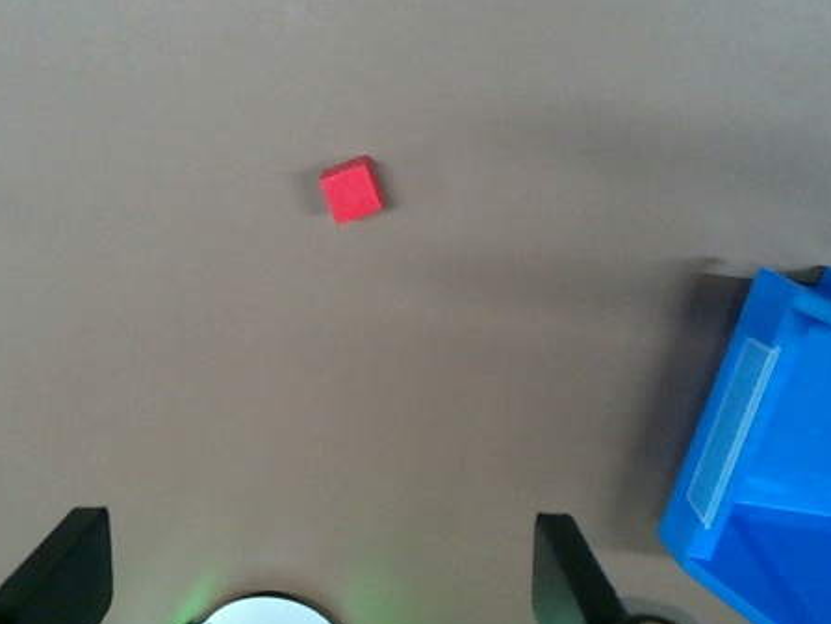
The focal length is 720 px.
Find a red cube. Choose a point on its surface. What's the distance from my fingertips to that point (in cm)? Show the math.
Where the fingertips would meet: at (324, 558), depth ≈ 16.4 cm
Red cube: at (349, 184), depth ≈ 51.4 cm
Forward = object depth − fingertip depth = 51.4 − 16.4 = 35.0 cm
Right of the fingertips ≈ -0.4 cm
Down from the fingertips ≈ -13.5 cm
Straight-line distance = √(forward² + right² + down²) = √(35.0² + (-0.4)² + (-13.5)²) = 37.5 cm
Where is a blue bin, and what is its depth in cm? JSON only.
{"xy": [811, 511], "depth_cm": 60.7}
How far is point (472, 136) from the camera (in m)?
0.515
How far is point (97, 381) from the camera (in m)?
0.606
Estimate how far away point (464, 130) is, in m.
0.514
